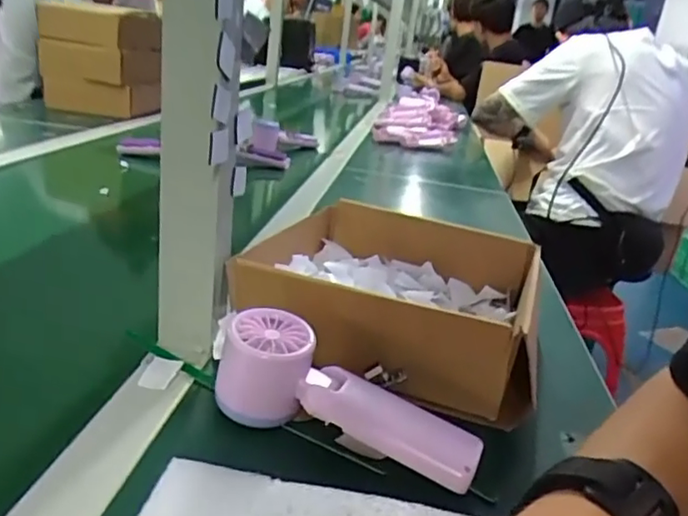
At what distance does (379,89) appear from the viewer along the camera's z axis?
2.770 meters

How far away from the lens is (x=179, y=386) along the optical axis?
1.316 feet

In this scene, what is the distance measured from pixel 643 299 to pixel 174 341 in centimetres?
216.3

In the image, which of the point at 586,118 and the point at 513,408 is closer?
the point at 513,408

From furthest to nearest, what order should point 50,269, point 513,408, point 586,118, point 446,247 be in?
point 586,118, point 446,247, point 50,269, point 513,408

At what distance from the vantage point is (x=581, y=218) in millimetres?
1328

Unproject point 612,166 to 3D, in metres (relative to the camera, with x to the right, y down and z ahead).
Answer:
(0.607, -0.206, 1.362)

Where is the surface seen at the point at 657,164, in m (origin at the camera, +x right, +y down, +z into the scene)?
(0.699, -0.209, 1.343)

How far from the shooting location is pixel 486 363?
39.0cm

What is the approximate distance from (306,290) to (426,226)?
0.220 metres

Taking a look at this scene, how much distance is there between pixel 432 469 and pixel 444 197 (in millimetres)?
717

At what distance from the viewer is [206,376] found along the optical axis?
1.344 feet

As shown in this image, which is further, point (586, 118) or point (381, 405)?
point (586, 118)

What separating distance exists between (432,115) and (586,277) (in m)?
0.639

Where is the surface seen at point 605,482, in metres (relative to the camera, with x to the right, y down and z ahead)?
(0.111, 0.096, 0.257)

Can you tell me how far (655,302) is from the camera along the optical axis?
2.243 m

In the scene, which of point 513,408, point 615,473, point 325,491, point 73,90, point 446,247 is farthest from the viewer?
point 73,90

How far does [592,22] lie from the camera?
1584 millimetres

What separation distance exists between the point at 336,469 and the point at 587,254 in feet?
3.871

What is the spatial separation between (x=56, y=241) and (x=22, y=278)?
43mm

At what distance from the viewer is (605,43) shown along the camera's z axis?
1442 mm

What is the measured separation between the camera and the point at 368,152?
54.44 inches

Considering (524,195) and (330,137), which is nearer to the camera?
(524,195)
